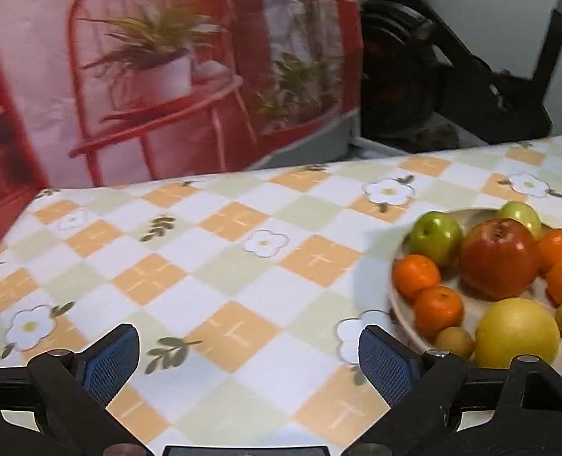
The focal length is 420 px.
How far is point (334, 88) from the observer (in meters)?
1.24

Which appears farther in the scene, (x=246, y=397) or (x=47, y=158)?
(x=47, y=158)

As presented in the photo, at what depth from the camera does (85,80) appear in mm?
693

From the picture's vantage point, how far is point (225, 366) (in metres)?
0.29

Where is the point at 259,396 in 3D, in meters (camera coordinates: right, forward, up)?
(-0.013, 0.266, -0.113)

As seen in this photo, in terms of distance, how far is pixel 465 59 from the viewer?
1.12 m

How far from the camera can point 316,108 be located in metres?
1.22

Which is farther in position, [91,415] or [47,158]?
[47,158]

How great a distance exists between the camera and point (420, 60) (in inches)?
47.82

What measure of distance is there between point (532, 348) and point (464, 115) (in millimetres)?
1202

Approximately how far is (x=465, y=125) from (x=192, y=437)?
1320 mm

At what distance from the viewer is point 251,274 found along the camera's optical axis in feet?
1.19

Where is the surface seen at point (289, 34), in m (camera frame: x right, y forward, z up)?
(0.031, 1.037, 0.518)

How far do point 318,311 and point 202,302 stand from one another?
3.79 inches

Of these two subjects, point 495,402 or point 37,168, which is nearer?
point 495,402

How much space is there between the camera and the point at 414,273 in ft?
0.99

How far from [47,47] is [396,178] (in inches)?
24.46
